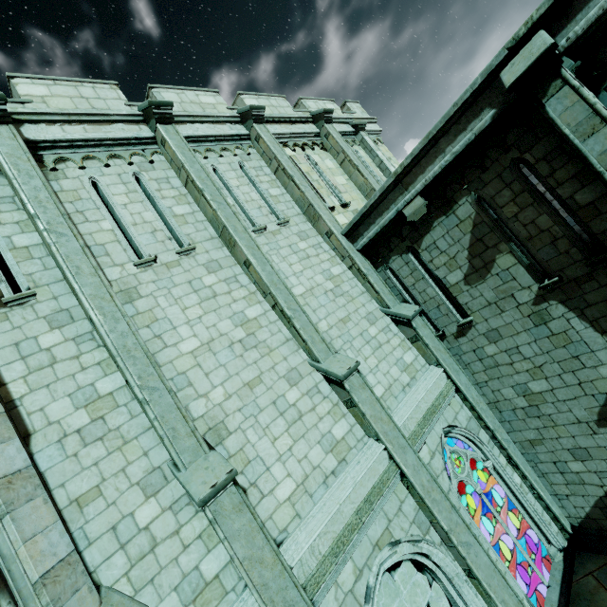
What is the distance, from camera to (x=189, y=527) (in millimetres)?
4660

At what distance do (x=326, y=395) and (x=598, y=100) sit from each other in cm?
731

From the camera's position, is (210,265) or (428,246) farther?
(428,246)

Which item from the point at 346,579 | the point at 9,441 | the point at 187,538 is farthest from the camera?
the point at 346,579

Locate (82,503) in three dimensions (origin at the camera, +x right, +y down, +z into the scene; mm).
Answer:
(-3144, 2834, 4309)

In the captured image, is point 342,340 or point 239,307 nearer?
point 239,307

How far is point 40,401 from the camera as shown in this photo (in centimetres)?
470

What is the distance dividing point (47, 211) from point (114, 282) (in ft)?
5.38

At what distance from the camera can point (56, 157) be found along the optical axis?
22.0 feet

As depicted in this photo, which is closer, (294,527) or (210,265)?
(294,527)

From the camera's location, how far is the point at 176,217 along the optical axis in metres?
7.57

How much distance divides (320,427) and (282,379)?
1.26 meters

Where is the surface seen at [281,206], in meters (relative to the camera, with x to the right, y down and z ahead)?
(-0.70, -3.06, 9.56)

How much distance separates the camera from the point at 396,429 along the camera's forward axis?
6688 millimetres

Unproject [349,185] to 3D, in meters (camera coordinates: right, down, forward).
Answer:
(1.83, -4.71, 12.09)

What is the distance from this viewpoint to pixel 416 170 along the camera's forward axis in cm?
734

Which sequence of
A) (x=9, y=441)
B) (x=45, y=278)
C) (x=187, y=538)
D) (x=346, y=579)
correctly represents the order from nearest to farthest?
(x=9, y=441)
(x=187, y=538)
(x=346, y=579)
(x=45, y=278)

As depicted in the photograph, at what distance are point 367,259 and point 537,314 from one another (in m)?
4.52

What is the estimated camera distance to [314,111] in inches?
479

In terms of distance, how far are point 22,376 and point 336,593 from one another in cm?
617

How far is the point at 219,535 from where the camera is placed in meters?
4.36

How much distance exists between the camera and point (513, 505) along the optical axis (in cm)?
799

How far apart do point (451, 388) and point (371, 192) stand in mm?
7737
